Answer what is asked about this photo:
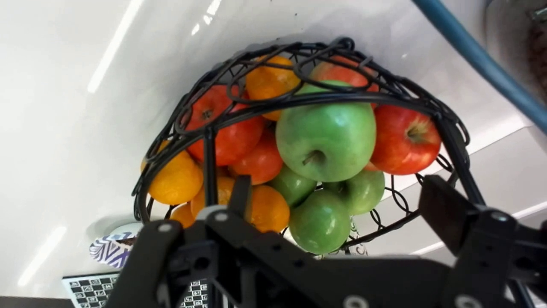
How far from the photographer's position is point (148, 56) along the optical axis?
26.6 centimetres

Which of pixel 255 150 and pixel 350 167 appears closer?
pixel 350 167

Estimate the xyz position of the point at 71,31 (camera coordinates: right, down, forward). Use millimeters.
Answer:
(-157, -95, 241)

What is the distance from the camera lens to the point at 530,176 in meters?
0.409

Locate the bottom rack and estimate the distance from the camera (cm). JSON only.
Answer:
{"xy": [274, 104], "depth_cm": 18.8}

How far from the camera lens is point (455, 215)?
5.06 inches

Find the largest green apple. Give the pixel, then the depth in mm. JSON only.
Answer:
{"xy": [326, 136], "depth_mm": 199}

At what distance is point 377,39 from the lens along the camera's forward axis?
0.281m

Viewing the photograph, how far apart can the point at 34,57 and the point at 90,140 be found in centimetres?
10.5

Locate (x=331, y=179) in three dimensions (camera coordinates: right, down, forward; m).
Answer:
(0.040, 0.017, 0.220)

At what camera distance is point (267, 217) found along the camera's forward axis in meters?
0.315

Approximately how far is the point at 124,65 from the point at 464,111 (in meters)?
0.377

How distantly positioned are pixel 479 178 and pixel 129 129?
465 millimetres

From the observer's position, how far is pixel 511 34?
0.767ft

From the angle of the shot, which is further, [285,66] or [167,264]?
[285,66]

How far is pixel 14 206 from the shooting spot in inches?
16.61

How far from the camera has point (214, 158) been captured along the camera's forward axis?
18.8cm

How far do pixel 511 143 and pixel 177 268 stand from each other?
19.21 inches

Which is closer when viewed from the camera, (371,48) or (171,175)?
(171,175)
